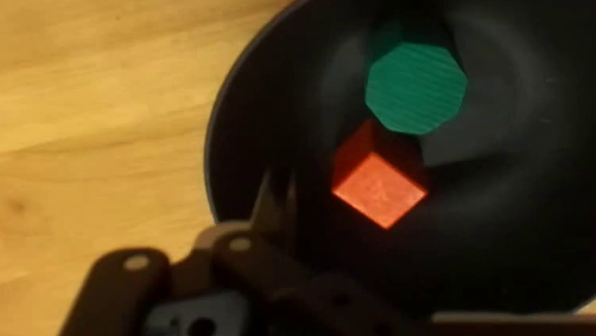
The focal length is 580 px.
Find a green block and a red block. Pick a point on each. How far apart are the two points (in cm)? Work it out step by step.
Green block: pixel (415, 85), depth: about 21.8 cm
Red block: pixel (377, 161), depth: about 24.1 cm
Difference in the image plane: about 3.3 cm
Depth difference = 24.1 - 21.8 = 2.3 cm
Straight-line distance = sqrt(difference in the image plane^2 + depth difference^2) = sqrt(3.3^2 + 2.3^2) = 4.0 cm
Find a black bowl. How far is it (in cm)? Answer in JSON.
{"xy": [570, 121], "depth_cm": 24.8}
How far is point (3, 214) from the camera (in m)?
0.310
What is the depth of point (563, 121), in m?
0.251
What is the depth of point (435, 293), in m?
0.265
